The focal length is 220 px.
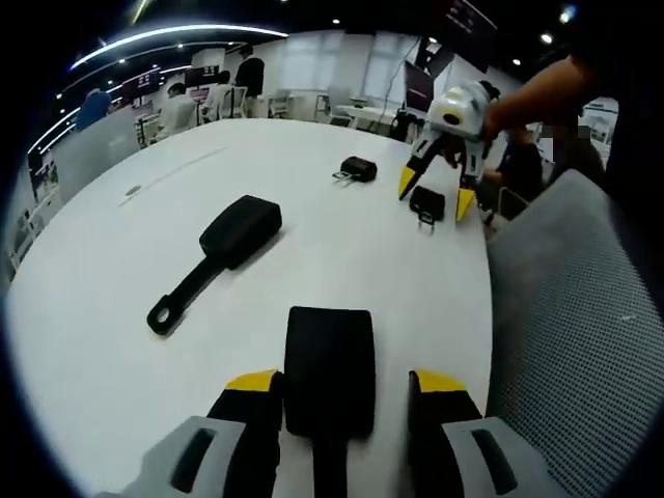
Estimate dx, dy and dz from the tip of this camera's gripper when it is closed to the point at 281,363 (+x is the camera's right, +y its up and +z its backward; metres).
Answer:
(-0.042, -0.006, -0.012)

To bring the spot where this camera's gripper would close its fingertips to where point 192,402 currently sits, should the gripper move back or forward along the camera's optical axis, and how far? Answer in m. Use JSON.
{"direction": "back", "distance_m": 0.021}

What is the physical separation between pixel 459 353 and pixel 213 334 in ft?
0.614

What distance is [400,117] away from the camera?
742 millimetres

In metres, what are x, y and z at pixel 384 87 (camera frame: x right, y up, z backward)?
(0.819, 3.334, -3.086)

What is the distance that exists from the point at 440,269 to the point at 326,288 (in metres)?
0.121

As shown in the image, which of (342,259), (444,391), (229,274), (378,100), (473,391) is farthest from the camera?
(378,100)

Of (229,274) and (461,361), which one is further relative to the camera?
(229,274)

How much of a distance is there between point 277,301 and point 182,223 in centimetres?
16.9

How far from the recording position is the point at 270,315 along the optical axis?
0.151 metres

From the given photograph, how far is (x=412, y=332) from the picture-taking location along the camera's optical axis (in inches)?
6.15

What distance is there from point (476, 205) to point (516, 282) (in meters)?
0.218

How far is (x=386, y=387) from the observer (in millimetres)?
125

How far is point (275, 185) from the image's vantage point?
0.947ft

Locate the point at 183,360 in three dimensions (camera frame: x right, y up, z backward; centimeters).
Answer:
(-11.0, -6.7, -11.2)

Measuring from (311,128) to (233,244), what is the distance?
2.038 ft

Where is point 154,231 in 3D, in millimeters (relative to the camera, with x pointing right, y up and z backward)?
(-228, 39, -193)

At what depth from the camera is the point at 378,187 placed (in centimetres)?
32.3

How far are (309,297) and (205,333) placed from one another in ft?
0.281

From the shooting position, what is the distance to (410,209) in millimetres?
288

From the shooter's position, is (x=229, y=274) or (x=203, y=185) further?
(x=203, y=185)

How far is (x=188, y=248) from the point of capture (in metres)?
0.184

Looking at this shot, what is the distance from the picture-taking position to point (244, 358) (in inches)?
4.93

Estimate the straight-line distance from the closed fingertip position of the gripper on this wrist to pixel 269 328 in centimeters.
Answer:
6.3

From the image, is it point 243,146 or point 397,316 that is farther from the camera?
point 243,146

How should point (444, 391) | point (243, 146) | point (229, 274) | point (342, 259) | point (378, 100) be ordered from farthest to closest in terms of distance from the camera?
point (378, 100), point (243, 146), point (342, 259), point (229, 274), point (444, 391)

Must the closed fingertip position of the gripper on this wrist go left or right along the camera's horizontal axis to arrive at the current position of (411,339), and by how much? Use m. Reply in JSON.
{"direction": "right", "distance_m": 0.049}
